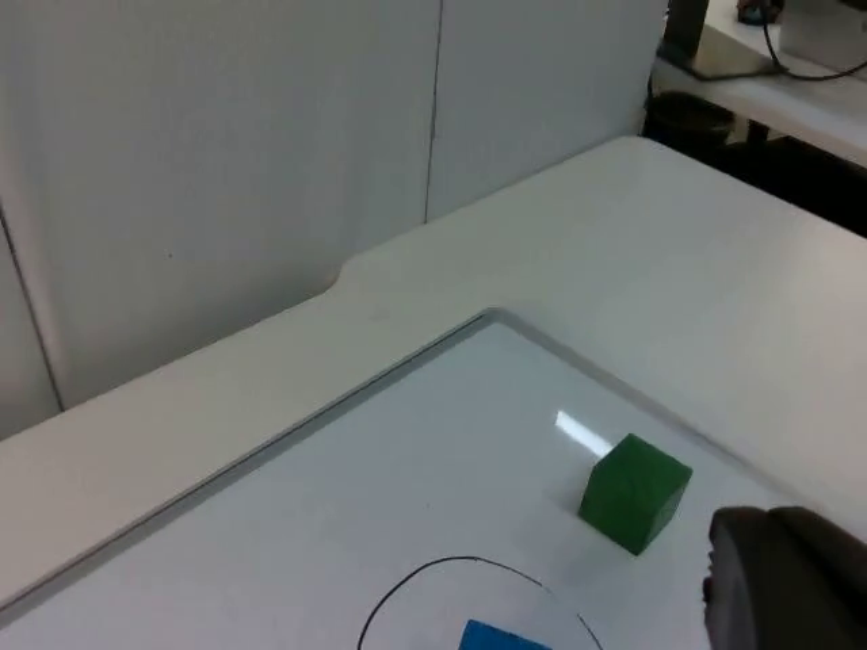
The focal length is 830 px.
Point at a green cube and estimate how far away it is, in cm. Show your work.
Position in the image: (637, 486)
Edge pixels: (606, 535), (659, 450)
Span in the image = sqrt((659 - 606)^2 + (535 - 450)^2) = 100 px
Physical span ≈ 6.8 cm
Distance = focal length * physical span / span in the image = 830 * 6.8 / 100 = 56.4 cm
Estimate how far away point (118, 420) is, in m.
0.619
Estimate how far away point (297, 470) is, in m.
0.592
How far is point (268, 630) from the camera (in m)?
0.497
